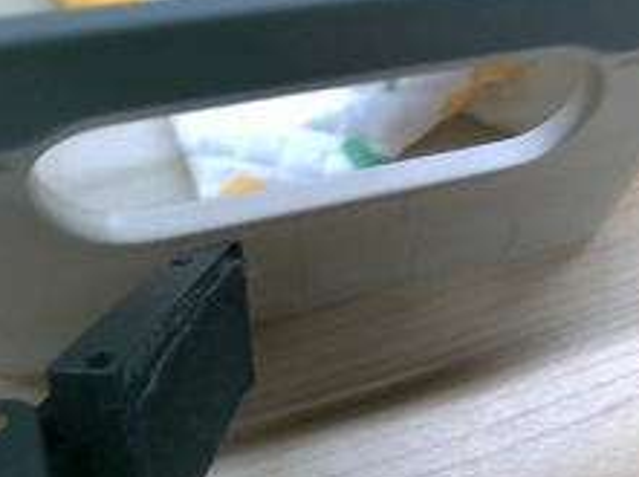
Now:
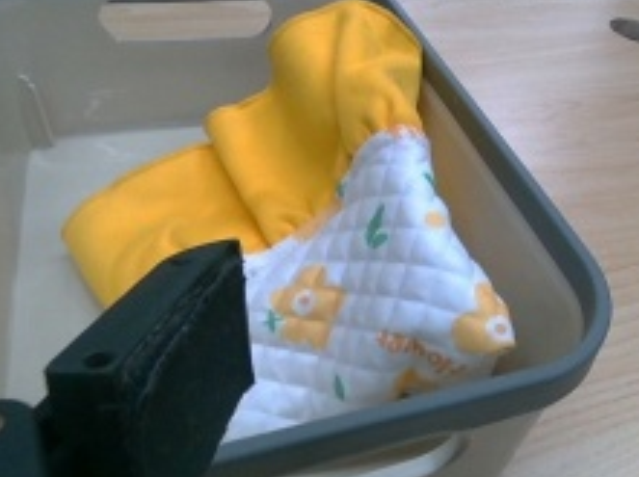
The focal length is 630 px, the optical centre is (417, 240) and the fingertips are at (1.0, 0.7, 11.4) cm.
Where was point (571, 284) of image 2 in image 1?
out of view
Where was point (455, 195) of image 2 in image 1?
out of view
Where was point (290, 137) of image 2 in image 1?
out of view
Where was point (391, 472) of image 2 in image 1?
[475, 155]
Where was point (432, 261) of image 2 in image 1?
out of view
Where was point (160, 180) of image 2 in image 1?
out of view
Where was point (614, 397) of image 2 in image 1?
out of view
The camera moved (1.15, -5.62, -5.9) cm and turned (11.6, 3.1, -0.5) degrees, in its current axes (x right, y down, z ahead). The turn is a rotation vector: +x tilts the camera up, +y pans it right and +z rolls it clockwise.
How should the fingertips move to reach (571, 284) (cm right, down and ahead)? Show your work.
In image 1: out of view, so can't triangulate
Estimated depth ≈ 19.6 cm
Right of the camera = (x - centre x) * depth / focal length = (571 - 417) * 19.6 / 630 = 4.8 cm
Down from the camera = (y - centre y) * depth / focal length = (284 - 240) * 19.6 / 630 = 1.4 cm
Offset = (right, down, depth) - fingertips = (4.8, 1.4, 19.6) - (1.0, 0.7, 11.4) = (3.8, 0.7, 8.2) cm
Is that point where the fingertips would close? no
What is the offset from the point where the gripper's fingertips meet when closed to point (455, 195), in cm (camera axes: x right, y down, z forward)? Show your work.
In image 1: out of view, so can't triangulate
Estimated depth ≈ 25.6 cm
Right of the camera = (x - centre x) * depth / focal length = (455 - 417) * 25.6 / 630 = 1.5 cm
Down from the camera = (y - centre y) * depth / focal length = (195 - 240) * 25.6 / 630 = -1.8 cm
Offset = (right, down, depth) - fingertips = (1.5, -1.8, 25.6) - (1.0, 0.7, 11.4) = (0.5, -2.5, 14.2) cm
Is that point where the fingertips would close? no
